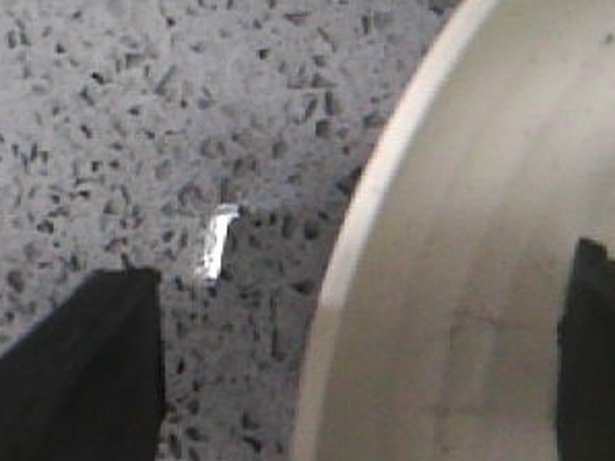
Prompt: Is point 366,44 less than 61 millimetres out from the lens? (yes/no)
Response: no

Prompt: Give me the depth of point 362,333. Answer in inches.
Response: ~4.8 inches

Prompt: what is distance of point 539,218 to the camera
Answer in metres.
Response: ~0.129 metres

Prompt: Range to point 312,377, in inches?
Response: ~4.8 inches

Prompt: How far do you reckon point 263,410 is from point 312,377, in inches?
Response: ~1.1 inches

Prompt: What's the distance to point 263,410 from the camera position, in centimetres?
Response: ~14.5 centimetres

